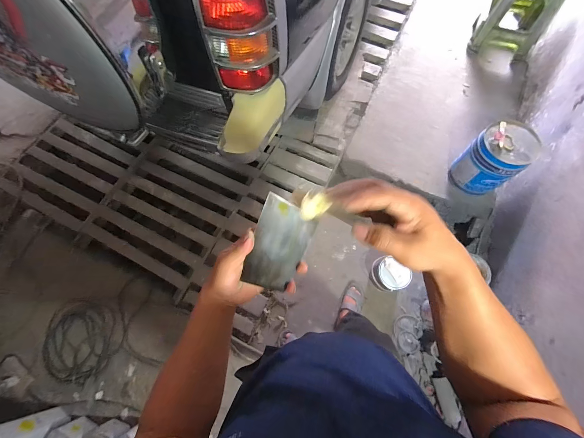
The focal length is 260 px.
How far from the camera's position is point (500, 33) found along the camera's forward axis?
1.98 metres

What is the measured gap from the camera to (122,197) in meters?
1.64

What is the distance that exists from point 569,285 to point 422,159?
1012 millimetres

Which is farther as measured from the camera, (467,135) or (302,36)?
(467,135)

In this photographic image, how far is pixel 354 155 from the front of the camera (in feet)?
5.78

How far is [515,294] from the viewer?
1122mm

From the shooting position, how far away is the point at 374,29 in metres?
2.29

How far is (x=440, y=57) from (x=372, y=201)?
2.63 meters

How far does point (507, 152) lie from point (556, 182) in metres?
0.25

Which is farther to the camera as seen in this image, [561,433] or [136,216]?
[136,216]

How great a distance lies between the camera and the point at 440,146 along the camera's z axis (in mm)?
1736

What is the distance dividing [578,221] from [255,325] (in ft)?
4.83

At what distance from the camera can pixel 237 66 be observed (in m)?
0.81

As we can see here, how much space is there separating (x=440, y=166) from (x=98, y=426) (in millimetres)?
2260

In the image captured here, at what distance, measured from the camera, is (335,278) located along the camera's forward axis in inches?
54.28

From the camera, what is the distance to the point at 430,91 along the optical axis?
2.05 meters

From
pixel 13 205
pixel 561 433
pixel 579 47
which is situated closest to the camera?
pixel 561 433

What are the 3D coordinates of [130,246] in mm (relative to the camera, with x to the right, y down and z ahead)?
(-1046, 180, 1670)

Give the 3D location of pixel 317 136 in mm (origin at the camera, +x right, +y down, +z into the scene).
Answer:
(174, -564, 1759)

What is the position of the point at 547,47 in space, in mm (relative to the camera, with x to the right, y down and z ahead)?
(1904, -1277, 1922)

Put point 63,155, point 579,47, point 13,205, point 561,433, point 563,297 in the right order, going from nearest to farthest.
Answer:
point 561,433, point 563,297, point 579,47, point 13,205, point 63,155

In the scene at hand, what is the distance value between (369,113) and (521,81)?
1221mm

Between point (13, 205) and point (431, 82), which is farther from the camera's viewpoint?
point (431, 82)
